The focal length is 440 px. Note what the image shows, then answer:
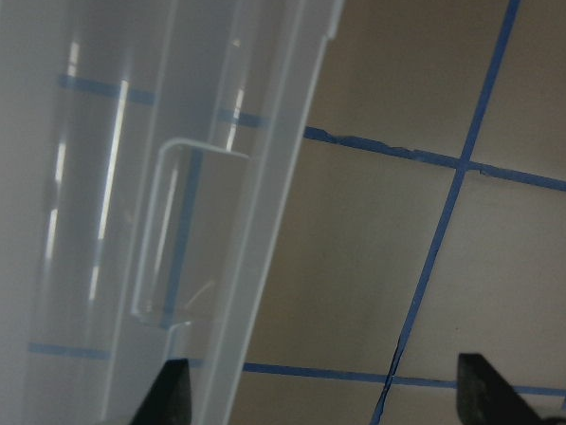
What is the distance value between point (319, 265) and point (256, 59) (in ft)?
0.632

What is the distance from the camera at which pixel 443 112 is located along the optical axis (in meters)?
0.383

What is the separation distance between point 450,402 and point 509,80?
35.1 cm

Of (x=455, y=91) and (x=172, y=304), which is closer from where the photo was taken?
(x=455, y=91)

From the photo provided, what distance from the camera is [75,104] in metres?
0.340

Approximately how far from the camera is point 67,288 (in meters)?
0.388

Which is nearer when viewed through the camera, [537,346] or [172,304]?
[172,304]

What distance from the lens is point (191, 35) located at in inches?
13.21

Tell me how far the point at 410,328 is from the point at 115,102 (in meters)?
0.352

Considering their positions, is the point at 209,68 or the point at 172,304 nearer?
the point at 209,68

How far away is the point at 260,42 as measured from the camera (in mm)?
344

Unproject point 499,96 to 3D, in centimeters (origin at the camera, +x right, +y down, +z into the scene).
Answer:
(19.3, -10.4, 38.5)

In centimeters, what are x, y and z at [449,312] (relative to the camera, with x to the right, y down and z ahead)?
(17.3, 10.4, 45.4)

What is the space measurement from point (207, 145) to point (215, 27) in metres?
0.093

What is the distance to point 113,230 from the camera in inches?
14.81

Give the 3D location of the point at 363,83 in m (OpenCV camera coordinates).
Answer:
(0.068, -0.108, 0.365)

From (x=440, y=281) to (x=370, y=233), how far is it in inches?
3.74

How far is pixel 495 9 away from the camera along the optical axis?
14.17 inches

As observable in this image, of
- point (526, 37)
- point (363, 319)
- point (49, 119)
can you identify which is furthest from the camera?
point (363, 319)

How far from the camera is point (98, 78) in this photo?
1.103 ft

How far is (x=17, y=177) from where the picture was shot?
0.352 m

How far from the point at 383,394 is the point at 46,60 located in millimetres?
447

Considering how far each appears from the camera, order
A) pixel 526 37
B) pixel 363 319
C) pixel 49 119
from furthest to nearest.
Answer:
pixel 363 319, pixel 526 37, pixel 49 119
